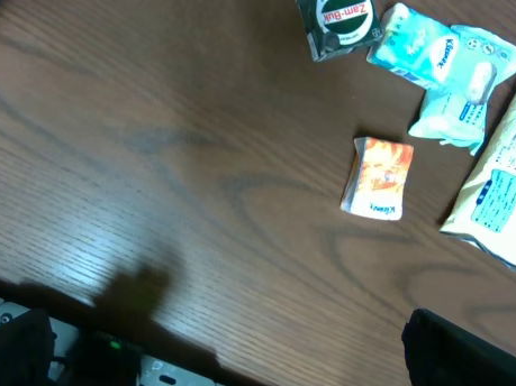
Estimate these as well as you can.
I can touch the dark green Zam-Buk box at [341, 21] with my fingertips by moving 4.1 inches right, 3.0 inches up and 11.7 inches forward.
